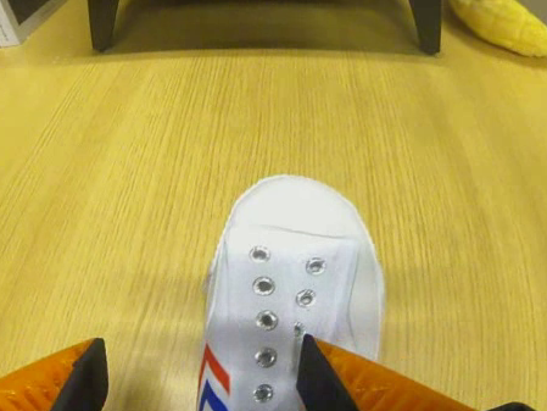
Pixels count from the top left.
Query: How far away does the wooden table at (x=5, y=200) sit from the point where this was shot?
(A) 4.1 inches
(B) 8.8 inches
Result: B
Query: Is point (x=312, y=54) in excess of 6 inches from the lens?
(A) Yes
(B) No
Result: A
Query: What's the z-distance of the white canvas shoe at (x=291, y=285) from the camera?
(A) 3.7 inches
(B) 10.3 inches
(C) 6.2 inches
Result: C
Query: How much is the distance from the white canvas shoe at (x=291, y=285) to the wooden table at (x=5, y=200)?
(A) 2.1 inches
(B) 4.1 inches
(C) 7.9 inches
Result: C
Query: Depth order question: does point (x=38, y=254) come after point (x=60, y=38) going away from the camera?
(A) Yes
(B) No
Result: B
